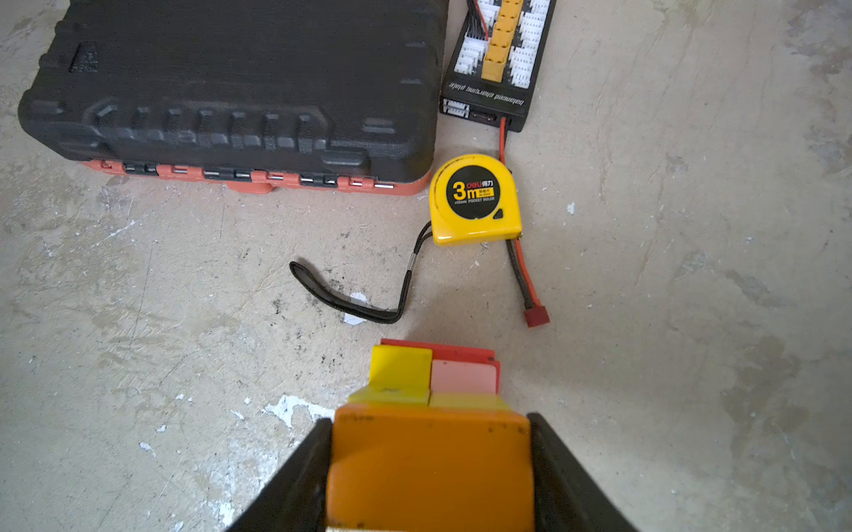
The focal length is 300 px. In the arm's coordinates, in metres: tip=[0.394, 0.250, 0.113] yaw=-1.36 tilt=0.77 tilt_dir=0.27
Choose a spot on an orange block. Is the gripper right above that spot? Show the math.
Orange block: pixel (427, 468)
Going straight down, the gripper lands at: (422, 434)
Offset right in the image ≈ 0.002 m
Offset up in the image ≈ -0.006 m
Image right, in the arm's axes = (cos(yaw), sin(yaw)) = (cos(-1.36), sin(-1.36)) = (0.209, -0.978)
Image up, in the arm's axes = (-sin(yaw), cos(yaw)) = (0.978, 0.209)
Move = offset right * image right + offset up * image up = 0.002 * (0.209, -0.978) + (-0.006) * (0.978, 0.209) = (-0.005, -0.003) m
Target = tip + move = (0.394, 0.250) + (-0.005, -0.003) = (0.389, 0.247) m
Distance to move = sqrt((-0.005)^2 + (-0.003)^2) = 0.006 m
Lined up (within 0.02 m)? 0.006 < 0.02, so yes
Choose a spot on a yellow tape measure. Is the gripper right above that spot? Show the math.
Yellow tape measure: pixel (475, 209)
Going straight down, the gripper lands at: (422, 434)
Offset right in the image ≈ 0.029 m
Offset up in the image ≈ 0.108 m
Image right, in the arm's axes = (cos(yaw), sin(yaw)) = (cos(-1.36), sin(-1.36)) = (0.209, -0.978)
Image up, in the arm's axes = (-sin(yaw), cos(yaw)) = (0.978, 0.209)
Move = offset right * image right + offset up * image up = 0.029 * (0.209, -0.978) + 0.108 * (0.978, 0.209) = (0.112, -0.006) m
Target = tip + move = (0.394, 0.250) + (0.112, -0.006) = (0.506, 0.244) m
Distance to move = sqrt(0.112^2 + (-0.006)^2) = 0.112 m
Lined up (within 0.02 m)? 0.112 >= 0.02, so no
